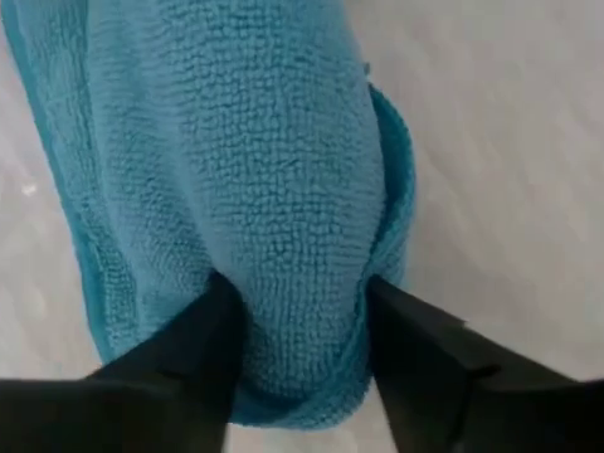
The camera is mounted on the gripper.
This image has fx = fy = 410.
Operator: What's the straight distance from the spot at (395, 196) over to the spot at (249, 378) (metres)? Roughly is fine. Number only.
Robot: 0.05
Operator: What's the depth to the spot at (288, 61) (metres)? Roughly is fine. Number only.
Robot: 0.08
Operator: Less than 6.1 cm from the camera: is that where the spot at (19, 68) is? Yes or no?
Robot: no
